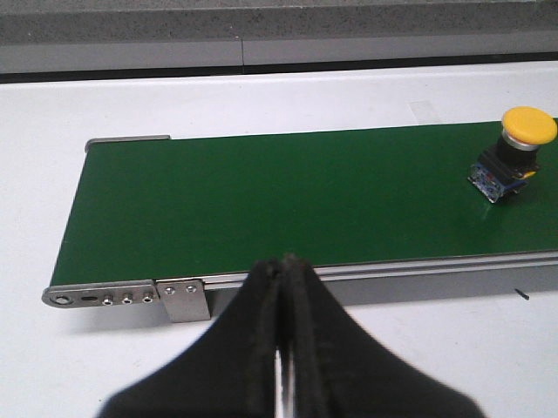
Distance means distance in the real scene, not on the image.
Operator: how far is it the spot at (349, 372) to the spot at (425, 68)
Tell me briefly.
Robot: It comes to 24.2 in.
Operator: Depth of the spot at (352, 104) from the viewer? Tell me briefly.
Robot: Maybe 22.0 in.
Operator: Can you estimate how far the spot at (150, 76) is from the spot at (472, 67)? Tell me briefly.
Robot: They're about 17.7 in apart.
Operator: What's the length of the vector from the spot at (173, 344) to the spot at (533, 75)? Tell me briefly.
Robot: 22.8 in or so.
